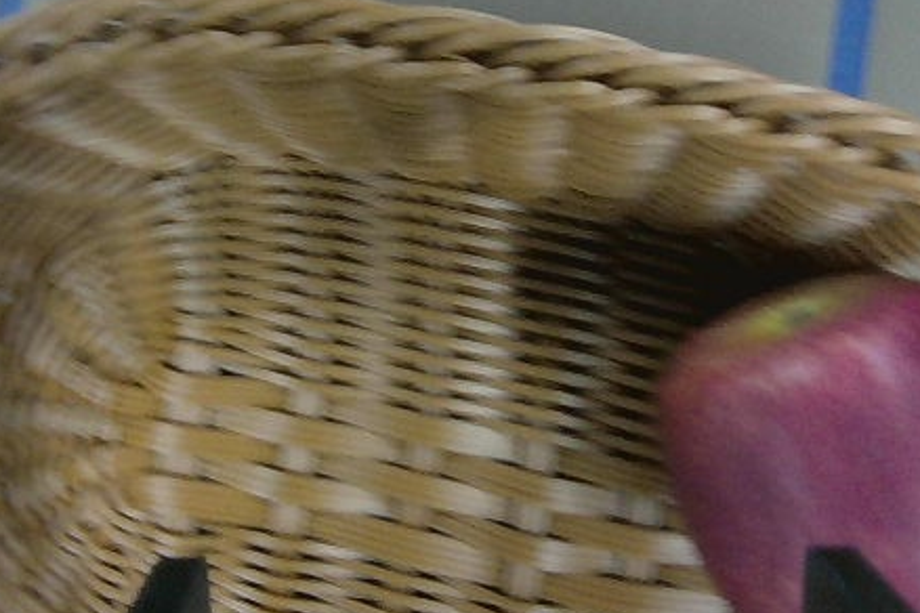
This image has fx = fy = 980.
I want a half-size crop that includes the part of the shallow oval light-brown wicker basket located at x=305, y=290. Which half do I discard, left or right?
right

If the camera pans right, does the apple leave the frame later or earlier than whatever is at the centre right now?
later

A hand reaching in from which edge of the photo is more likely to knock the shallow oval light-brown wicker basket located at x=305, y=290, right or left?
left

